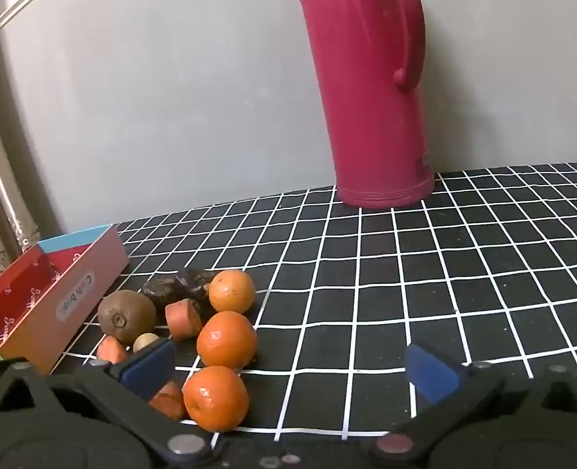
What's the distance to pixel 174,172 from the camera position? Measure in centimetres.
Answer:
~58.5cm
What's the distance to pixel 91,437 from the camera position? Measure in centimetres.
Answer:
~4.9cm
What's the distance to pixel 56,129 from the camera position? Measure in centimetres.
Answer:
~59.0cm
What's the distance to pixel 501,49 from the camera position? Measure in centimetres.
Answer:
~39.1cm
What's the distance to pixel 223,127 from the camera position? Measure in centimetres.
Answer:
~53.4cm
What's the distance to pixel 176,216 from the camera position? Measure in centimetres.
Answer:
~54.8cm
